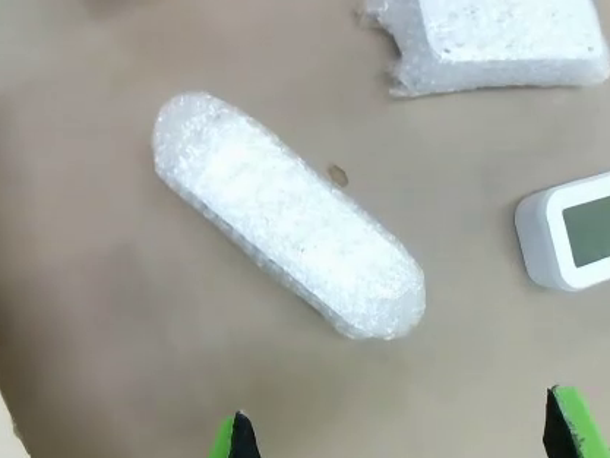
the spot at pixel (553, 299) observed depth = 36 centimetres.
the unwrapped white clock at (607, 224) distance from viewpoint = 32 centimetres.
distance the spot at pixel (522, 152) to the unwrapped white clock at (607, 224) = 8 centimetres.
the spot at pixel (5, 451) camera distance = 21 centimetres.
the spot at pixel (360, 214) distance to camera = 28 centimetres.
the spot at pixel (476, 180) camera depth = 36 centimetres.
